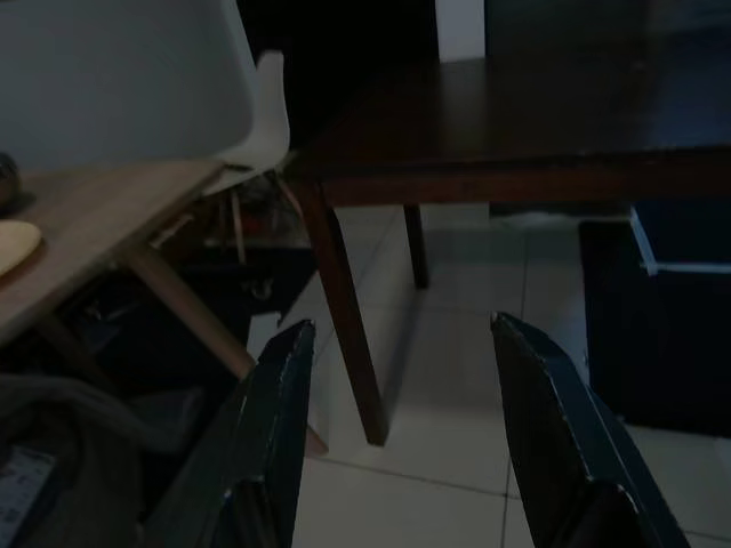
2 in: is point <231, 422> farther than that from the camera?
yes
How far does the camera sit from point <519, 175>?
22.3 in
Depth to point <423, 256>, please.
55.0 in
